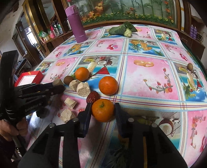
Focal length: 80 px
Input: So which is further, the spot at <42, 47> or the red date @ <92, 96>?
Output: The spot at <42, 47>
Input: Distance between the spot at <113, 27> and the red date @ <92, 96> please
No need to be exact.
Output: 38 centimeters
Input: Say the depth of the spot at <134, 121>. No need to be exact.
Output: 7 centimeters
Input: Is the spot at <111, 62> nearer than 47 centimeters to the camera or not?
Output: Yes
